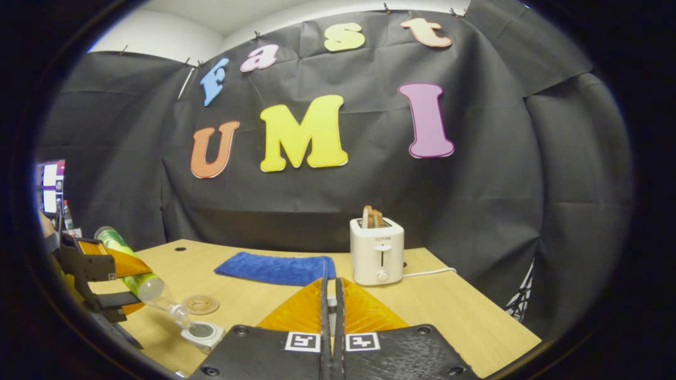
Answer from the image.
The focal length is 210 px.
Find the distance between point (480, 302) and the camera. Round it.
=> 27 cm
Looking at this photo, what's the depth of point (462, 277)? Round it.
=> 54 cm
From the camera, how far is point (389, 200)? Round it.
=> 63 cm
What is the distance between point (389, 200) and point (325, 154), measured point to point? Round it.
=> 27 cm
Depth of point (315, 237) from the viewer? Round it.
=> 70 cm
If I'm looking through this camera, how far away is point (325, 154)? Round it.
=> 67 cm
